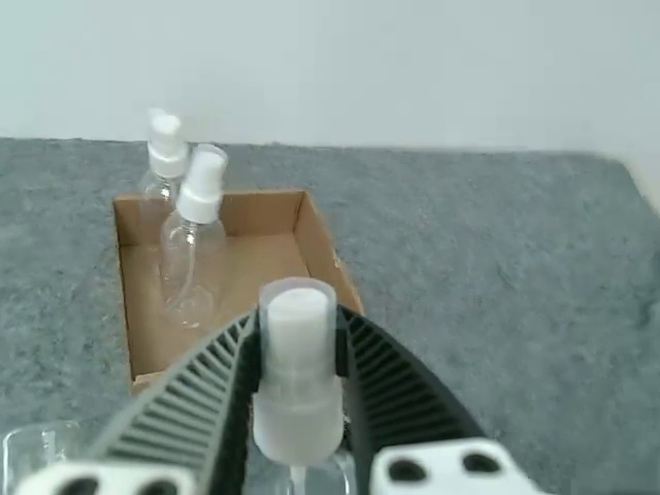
> Compute the depth of the spot at pixel (271, 52) in camera coordinates. (in centimetres) Digits only.
48.0
> So how far is the spot at pixel (292, 102) from the spot at pixel (106, 161)? (in centimetres) Digits only.
20.9
> Give me the depth of the spot at pixel (328, 103). (in centimetres) Digits only.
53.9
> How far away does the spot at pixel (106, 161) sit from the point where this was shot? (in centimetres) Digits only.
49.1
